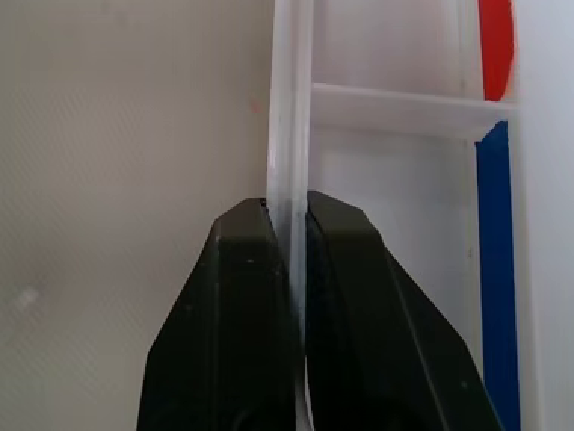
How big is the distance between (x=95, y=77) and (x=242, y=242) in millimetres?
60

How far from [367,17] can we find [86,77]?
0.193 feet

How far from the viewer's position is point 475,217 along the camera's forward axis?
0.115 m

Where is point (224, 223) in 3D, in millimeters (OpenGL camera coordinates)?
(-9, -1, -81)

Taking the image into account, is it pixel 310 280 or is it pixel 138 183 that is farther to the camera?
pixel 138 183

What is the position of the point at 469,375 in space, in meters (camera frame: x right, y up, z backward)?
(0.019, -0.016, -0.065)

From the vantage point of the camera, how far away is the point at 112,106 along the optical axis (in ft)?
0.377

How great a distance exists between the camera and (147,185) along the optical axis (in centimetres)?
11.4

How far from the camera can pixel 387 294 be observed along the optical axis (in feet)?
0.232

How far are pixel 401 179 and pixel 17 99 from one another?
0.076 m

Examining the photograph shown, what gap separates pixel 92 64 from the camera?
0.379 feet

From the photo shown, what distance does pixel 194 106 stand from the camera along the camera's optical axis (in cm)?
11.9

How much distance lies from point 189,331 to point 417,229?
6.1 centimetres

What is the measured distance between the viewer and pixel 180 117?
11.8 cm

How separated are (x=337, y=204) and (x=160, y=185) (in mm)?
42

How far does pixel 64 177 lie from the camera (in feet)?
0.363

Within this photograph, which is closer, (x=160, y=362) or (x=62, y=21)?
(x=160, y=362)

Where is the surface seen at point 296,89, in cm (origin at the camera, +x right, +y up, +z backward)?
(0.1, 2.0, -9.4)

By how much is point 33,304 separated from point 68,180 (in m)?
0.024

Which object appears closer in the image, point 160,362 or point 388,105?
point 160,362

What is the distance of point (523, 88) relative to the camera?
0.119m
